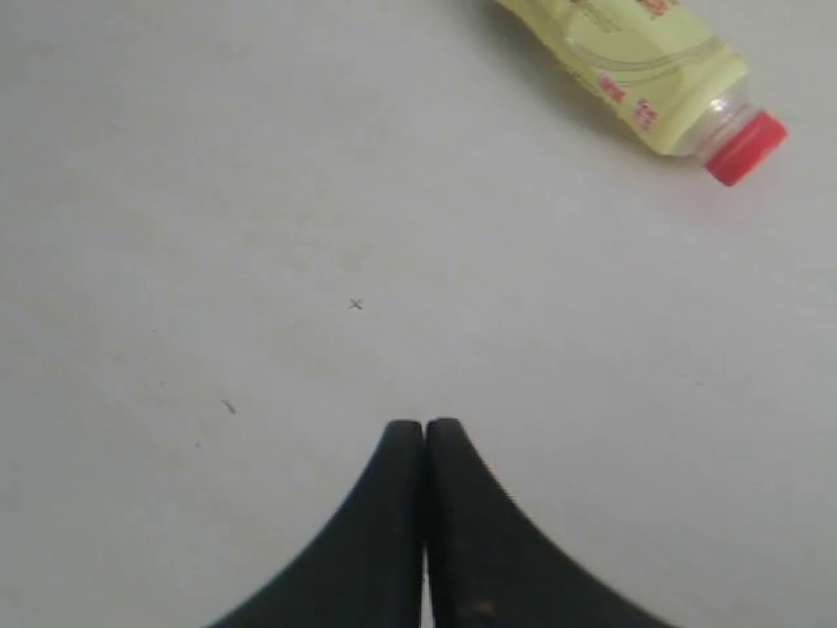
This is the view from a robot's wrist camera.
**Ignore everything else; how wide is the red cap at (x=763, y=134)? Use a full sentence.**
In reality, the red cap at (x=763, y=134) is 18 millimeters wide.

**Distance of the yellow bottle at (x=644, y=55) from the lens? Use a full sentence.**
The estimated depth of the yellow bottle at (x=644, y=55) from the camera is 343 millimeters.

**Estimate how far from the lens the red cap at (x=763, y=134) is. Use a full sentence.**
The red cap at (x=763, y=134) appears at a camera distance of 337 millimeters.

